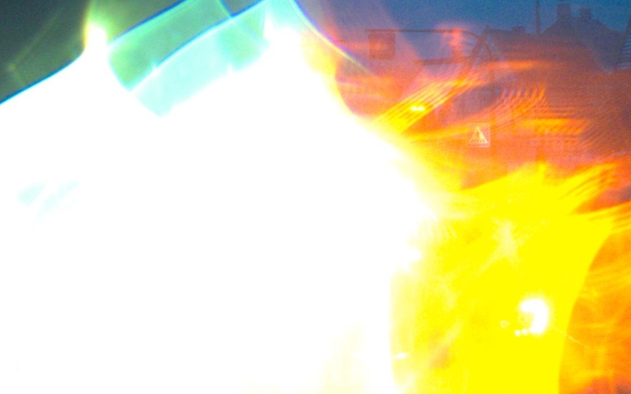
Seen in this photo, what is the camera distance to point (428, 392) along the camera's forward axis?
9.59 metres

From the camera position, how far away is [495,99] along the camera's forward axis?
223 feet

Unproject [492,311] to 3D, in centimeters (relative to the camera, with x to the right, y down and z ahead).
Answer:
(79, 51, 970)

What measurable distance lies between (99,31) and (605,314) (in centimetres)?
4462

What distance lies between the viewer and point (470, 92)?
223 feet

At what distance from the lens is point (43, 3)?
39298 millimetres

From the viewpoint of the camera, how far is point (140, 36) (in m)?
53.2

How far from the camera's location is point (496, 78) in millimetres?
67981

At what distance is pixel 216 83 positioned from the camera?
77503mm

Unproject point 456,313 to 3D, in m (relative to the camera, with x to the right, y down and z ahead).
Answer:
(0.63, 0.52, 9.68)

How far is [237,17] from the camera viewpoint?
54.0m

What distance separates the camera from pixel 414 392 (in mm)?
9602

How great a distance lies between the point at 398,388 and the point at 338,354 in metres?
0.32

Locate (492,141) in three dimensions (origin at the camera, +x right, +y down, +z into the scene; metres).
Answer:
(5.59, -1.74, 68.09)
